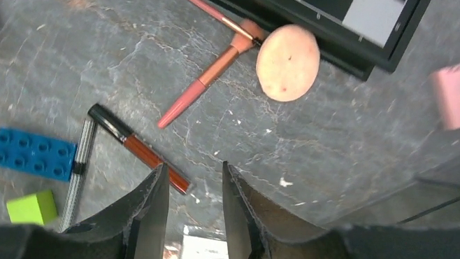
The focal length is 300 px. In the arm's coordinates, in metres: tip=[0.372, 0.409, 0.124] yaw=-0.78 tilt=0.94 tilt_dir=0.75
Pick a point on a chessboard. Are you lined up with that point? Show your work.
Chessboard: pixel (359, 5)
Where the gripper would land if lowered straight down: (189, 162)
Offset right in the picture ≈ 0.124 m
Offset up in the picture ≈ 0.117 m
Picture right, in the arm's axes = (cos(yaw), sin(yaw)) = (cos(-0.78), sin(-0.78)) = (0.711, -0.703)
Picture up, in the arm's axes = (-sin(yaw), cos(yaw)) = (0.703, 0.711)
Move = offset right * picture right + offset up * picture up = 0.124 * (0.711, -0.703) + 0.117 * (0.703, 0.711) = (0.170, -0.004) m
New position = tip + move = (0.372, 0.409) + (0.170, -0.004) = (0.542, 0.405) m
Distance to move = sqrt(0.170^2 + (-0.004)^2) = 0.170 m
Lined up (within 0.02 m)? 0.170 >= 0.02, so no
